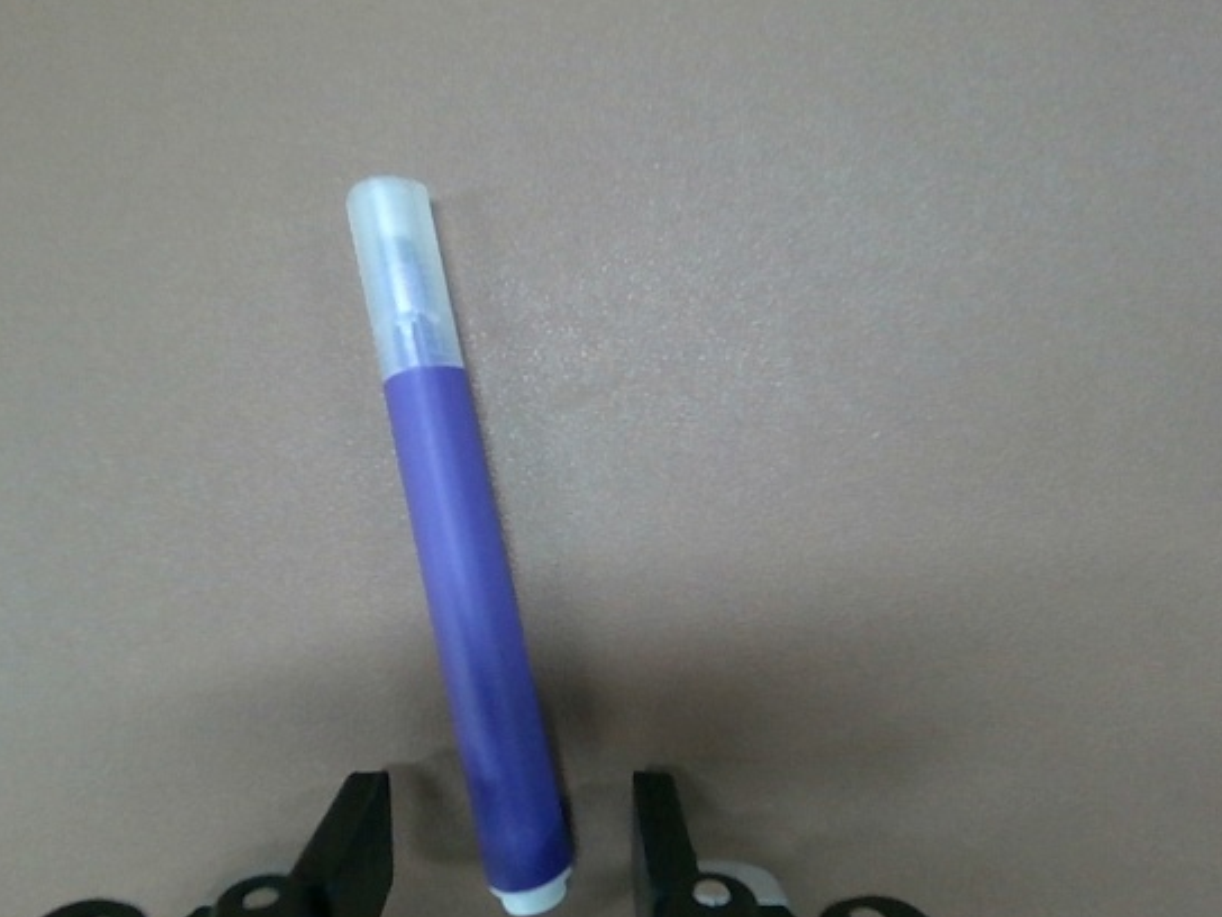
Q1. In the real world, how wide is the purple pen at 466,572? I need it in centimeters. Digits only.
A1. 1.5

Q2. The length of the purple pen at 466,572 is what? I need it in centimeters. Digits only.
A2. 12.6

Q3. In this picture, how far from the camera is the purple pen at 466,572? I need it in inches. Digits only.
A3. 5.7

